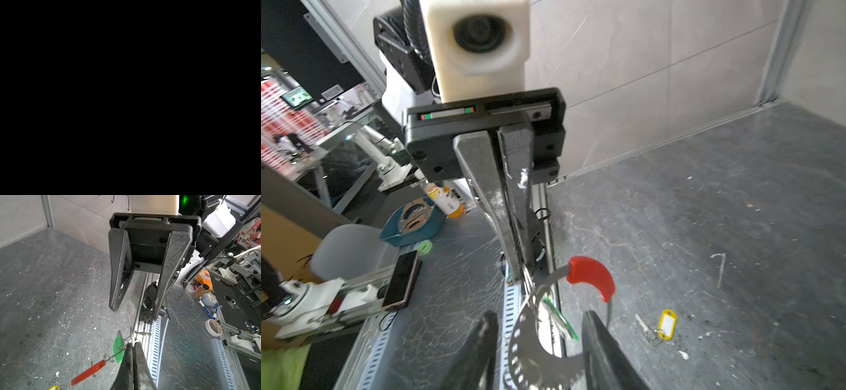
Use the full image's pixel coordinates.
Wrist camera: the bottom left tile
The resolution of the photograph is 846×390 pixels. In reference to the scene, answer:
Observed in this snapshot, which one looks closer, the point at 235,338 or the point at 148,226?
the point at 148,226

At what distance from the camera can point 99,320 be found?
0.476 m

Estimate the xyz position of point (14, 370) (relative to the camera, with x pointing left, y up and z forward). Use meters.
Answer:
(0.323, -0.203, 0.328)

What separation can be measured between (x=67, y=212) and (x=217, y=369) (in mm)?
1155

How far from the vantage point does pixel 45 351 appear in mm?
369

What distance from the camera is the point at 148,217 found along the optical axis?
0.379ft

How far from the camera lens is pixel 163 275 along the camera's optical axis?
9.7 centimetres

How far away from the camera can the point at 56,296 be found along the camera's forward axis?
47.9cm

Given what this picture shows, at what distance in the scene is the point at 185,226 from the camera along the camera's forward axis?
10.2 cm

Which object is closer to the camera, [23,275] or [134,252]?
[134,252]

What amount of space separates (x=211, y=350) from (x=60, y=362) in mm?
665

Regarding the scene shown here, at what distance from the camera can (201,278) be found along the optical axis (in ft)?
2.659

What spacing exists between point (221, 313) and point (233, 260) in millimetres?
346

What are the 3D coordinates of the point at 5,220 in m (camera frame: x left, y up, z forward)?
(0.591, 0.320, 0.524)

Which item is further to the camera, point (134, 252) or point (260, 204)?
point (260, 204)

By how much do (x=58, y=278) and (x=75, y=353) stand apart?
0.328m

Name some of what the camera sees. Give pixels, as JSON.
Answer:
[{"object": "green-tagged key", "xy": [118, 351]}]

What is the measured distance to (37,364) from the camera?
1.141ft
